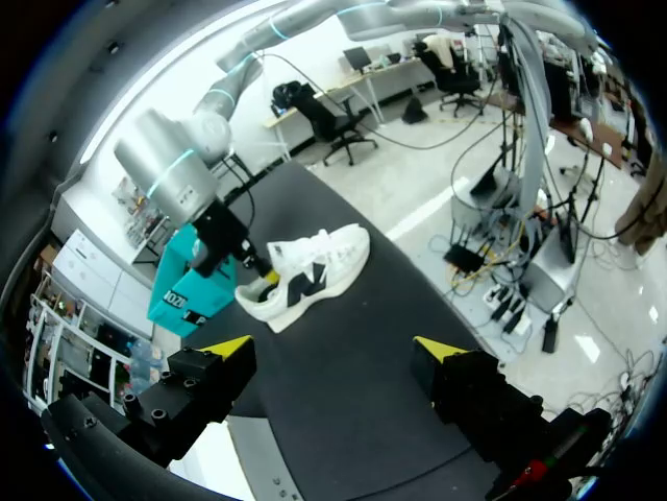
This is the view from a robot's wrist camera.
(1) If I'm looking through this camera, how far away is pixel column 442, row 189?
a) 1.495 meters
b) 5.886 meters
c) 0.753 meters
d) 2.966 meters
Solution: a)
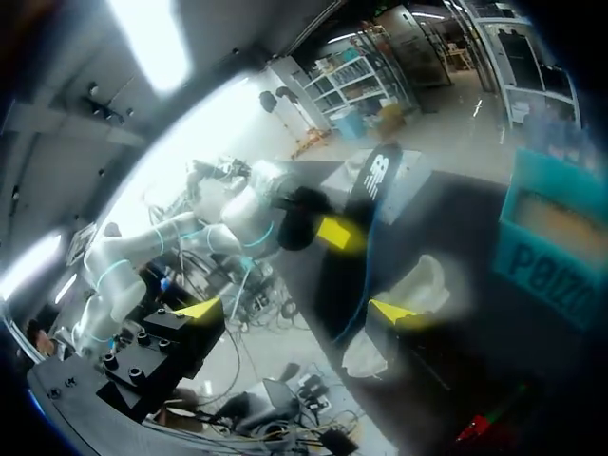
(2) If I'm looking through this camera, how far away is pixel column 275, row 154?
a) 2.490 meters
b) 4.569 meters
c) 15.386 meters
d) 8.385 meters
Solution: b)
